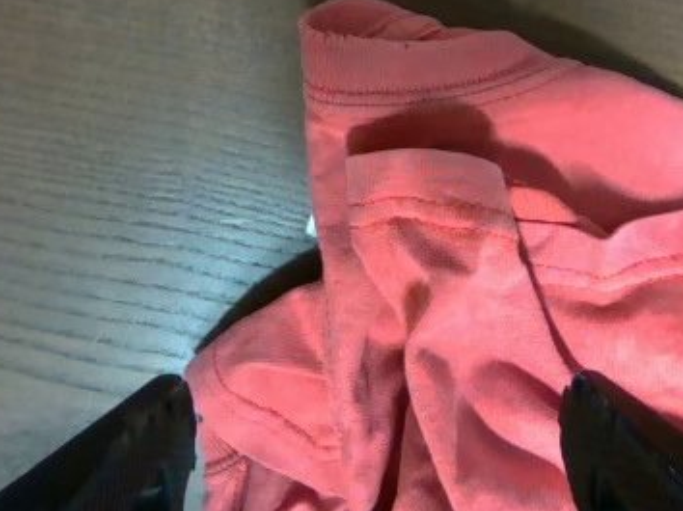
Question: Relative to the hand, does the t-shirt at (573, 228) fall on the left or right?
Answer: right

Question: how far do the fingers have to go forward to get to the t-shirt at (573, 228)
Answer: 3.9 inches

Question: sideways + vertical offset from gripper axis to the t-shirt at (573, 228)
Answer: right 2.4 inches; down 1.0 inches

